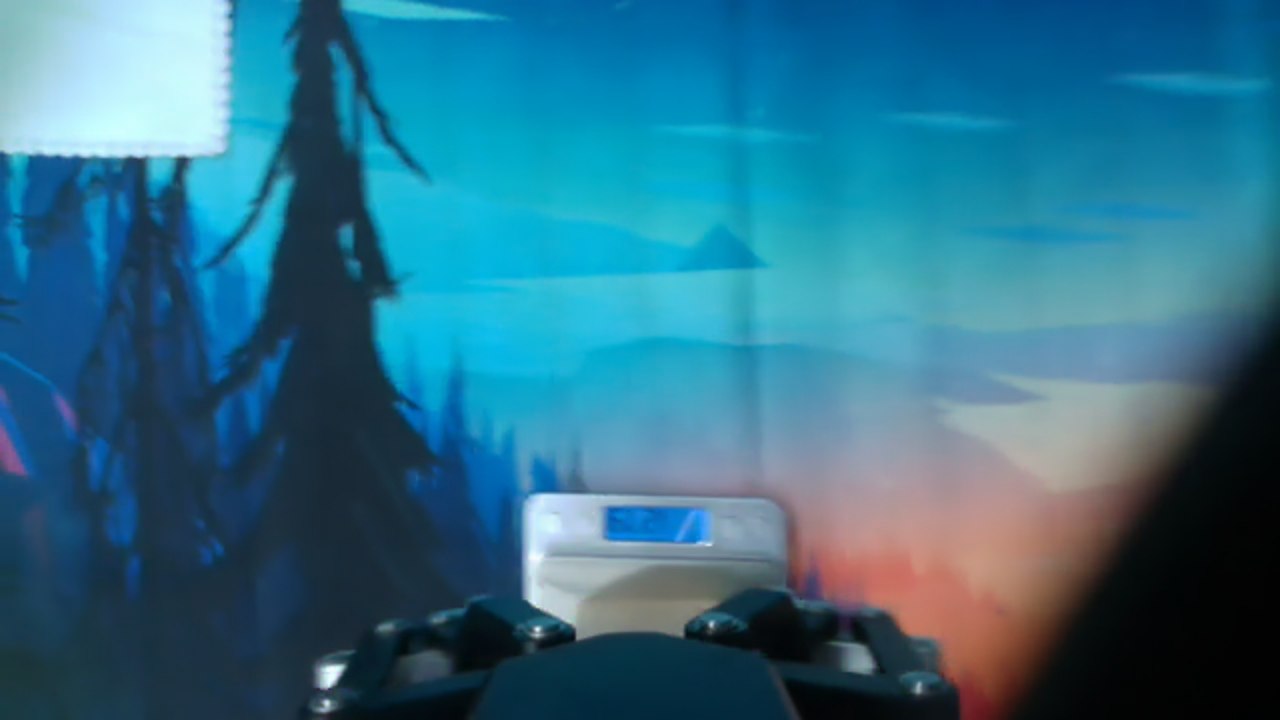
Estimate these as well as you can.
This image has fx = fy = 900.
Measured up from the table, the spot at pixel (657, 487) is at 0.0 cm.
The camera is 38.1 cm above the table.
